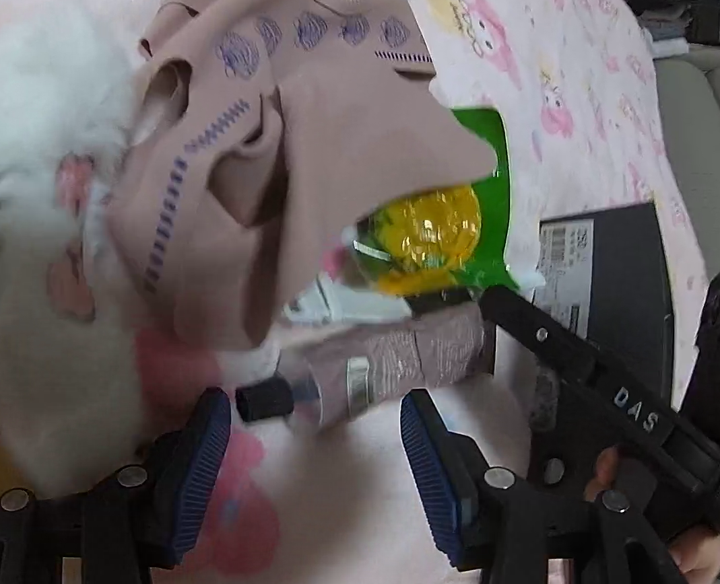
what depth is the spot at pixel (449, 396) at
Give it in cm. ~18.2 cm
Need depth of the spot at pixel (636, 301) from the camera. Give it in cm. ~24.8 cm
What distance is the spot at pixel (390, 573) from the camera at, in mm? ~138 mm
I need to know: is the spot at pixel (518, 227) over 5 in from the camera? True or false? true
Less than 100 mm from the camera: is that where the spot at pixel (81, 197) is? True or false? true
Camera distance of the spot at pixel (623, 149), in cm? ~52.6 cm
